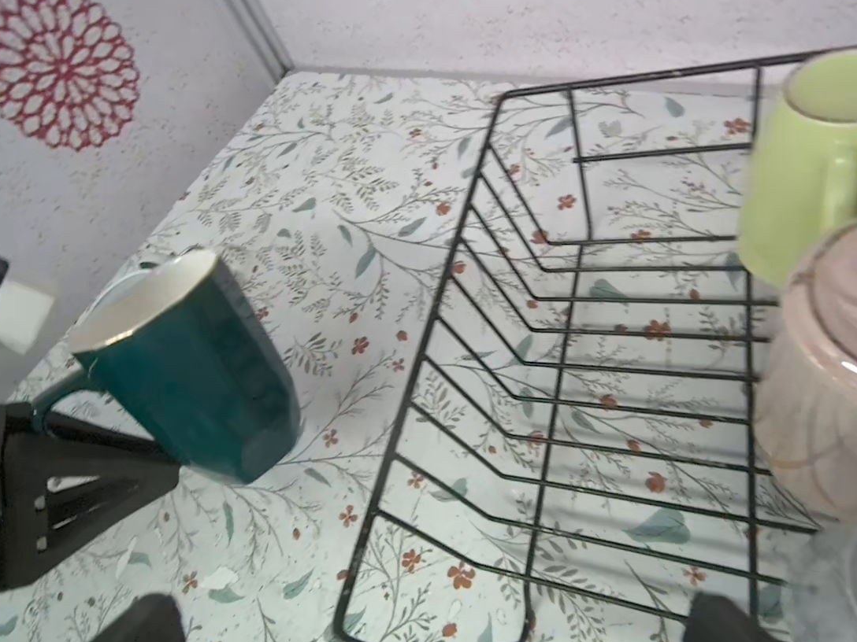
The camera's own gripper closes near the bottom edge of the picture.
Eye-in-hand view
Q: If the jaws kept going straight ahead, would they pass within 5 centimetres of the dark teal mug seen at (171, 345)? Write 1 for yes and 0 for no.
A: 0
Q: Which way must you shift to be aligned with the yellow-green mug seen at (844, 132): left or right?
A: right
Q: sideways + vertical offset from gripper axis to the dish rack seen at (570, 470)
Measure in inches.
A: right: 3.5 inches, down: 5.6 inches
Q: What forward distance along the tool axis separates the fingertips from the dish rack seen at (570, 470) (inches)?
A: 7.9 inches
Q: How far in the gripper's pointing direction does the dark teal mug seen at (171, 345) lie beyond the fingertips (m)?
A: 0.161 metres
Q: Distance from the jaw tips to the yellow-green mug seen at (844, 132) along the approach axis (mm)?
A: 193 millimetres
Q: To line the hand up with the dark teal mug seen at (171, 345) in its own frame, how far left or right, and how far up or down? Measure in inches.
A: left: 4.9 inches, down: 1.4 inches
